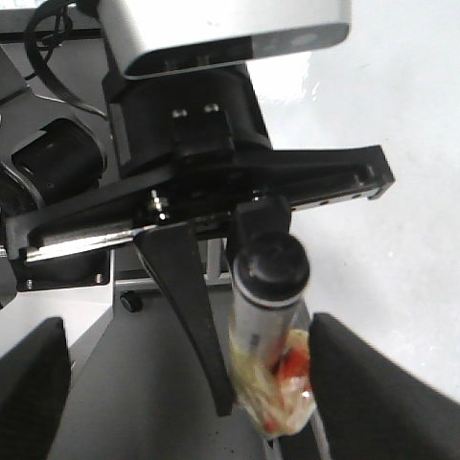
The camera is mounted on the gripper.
**Question:** Q: fingertip offset to the board seen at (430,96) in gripper frame? Roughly is fine.
**Answer:** right 18 centimetres, then up 3 centimetres, then forward 27 centimetres

